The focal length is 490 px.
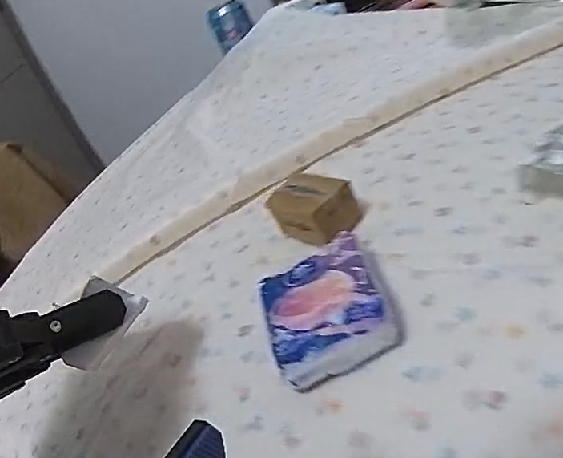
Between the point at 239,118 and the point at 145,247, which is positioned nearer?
the point at 145,247

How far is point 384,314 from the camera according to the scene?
0.645 feet

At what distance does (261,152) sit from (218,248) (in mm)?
125

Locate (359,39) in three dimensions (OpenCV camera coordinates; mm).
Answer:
(80, -218, 532)

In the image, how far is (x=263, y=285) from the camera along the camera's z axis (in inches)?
9.95

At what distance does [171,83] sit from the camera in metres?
1.490

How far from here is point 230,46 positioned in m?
0.785

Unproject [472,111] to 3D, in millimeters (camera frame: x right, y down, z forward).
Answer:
(134, -88, 332)

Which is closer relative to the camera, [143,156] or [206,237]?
[206,237]

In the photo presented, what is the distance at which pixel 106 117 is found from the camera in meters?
1.762

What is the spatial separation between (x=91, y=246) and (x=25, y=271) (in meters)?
0.138

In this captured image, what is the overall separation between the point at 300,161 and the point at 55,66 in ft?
5.661

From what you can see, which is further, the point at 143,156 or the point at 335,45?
the point at 143,156

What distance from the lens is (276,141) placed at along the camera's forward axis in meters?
0.440

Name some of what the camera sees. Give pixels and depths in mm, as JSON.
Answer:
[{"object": "tablecloth", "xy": [490, 374], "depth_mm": 169}]

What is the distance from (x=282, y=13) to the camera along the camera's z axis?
57.9 cm

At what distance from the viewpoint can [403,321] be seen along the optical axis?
21.2 centimetres

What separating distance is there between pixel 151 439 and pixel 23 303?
12.99 inches
